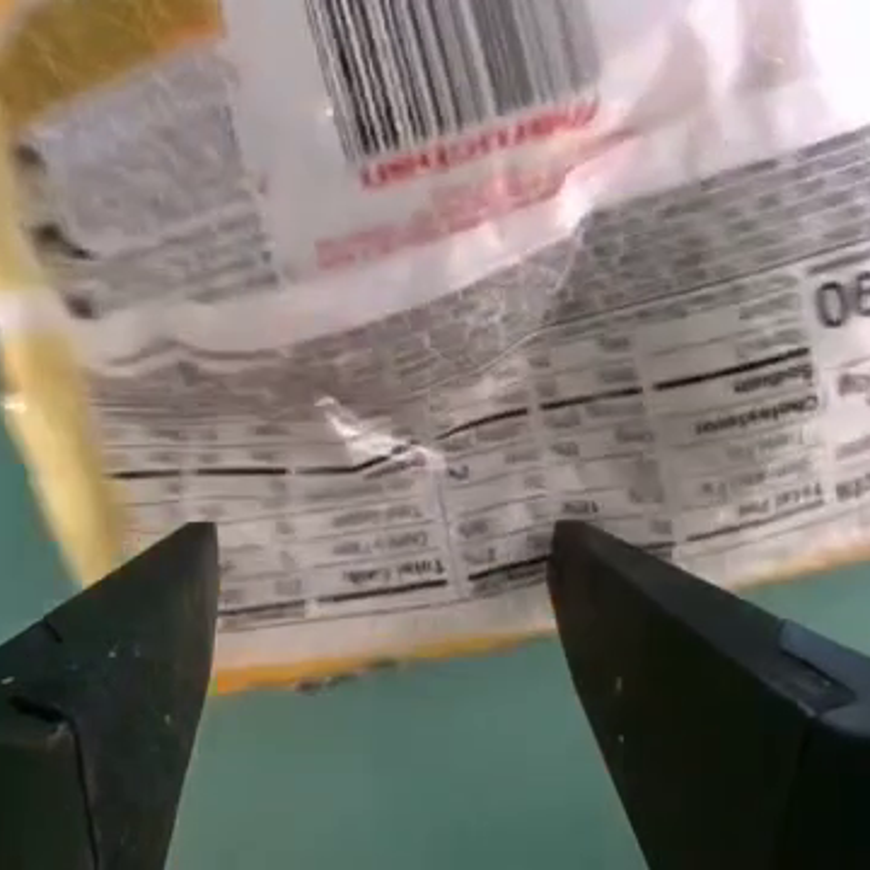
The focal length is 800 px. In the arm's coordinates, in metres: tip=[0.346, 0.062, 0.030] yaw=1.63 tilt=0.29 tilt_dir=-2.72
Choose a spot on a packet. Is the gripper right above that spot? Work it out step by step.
Packet: pixel (438, 274)
Where the gripper would land: (405, 543)
Gap right in the picture ≈ 0.004 m
Gap up in the picture ≈ 0.042 m
Picture right, in the arm's axes = (cos(yaw), sin(yaw)) = (cos(1.63), sin(1.63)) = (-0.059, 0.998)
Picture up, in the arm's axes = (-sin(yaw), cos(yaw)) = (-0.998, -0.059)
Move = gap right × picture right + gap up × picture up = 0.004 × (-0.059, 0.998) + 0.042 × (-0.998, -0.059) = (-0.042, 0.002) m
Goal = tip + move = (0.346, 0.062) + (-0.042, 0.002) = (0.304, 0.064) m
Distance to move = √((-0.042)² + 0.002²) = 0.042 m
Lined up (within 0.02 m)? 0.042 ≥ 0.02, so no
